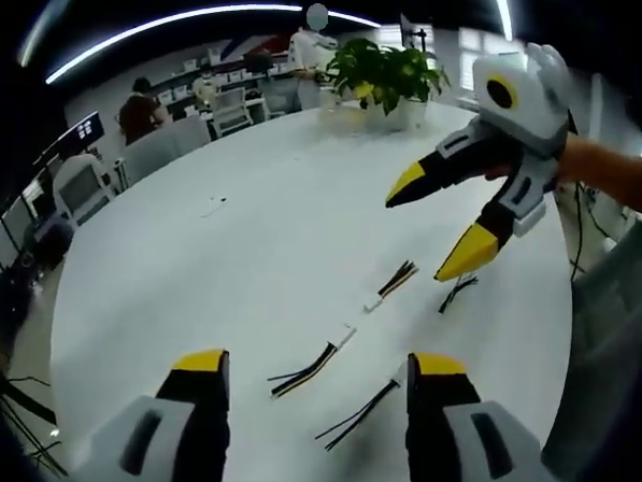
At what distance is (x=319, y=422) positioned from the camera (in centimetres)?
13.4

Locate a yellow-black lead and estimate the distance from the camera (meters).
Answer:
[313, 368], 0.170 meters

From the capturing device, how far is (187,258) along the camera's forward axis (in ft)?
0.961

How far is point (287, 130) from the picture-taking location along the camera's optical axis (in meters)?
0.767

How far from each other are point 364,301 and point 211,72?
6.275 metres

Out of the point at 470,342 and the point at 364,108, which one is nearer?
the point at 470,342

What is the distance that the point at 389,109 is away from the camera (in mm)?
565

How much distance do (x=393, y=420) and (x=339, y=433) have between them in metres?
0.043

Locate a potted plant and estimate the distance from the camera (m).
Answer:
(384,84), 0.520 m

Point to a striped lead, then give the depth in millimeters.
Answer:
[395,283], 228 millimeters

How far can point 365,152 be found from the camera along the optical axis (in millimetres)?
518

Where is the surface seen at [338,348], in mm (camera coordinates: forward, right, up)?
(182, 15, -93)

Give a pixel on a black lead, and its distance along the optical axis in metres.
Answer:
(360, 414), 0.136 metres

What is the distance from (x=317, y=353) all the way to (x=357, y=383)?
44 millimetres

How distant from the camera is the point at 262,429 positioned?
0.427 ft

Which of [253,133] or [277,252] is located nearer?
[277,252]

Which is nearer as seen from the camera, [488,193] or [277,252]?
[277,252]

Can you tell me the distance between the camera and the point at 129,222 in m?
0.421

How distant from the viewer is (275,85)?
7.560ft

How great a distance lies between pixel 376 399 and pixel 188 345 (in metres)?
0.190

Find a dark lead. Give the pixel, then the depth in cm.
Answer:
[457, 292], 20.9 cm

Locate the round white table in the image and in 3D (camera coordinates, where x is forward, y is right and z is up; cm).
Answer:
[196,261], at (28.5, -17.6, -2.8)

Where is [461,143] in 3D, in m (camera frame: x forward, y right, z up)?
(0.155, 0.121, 0.085)
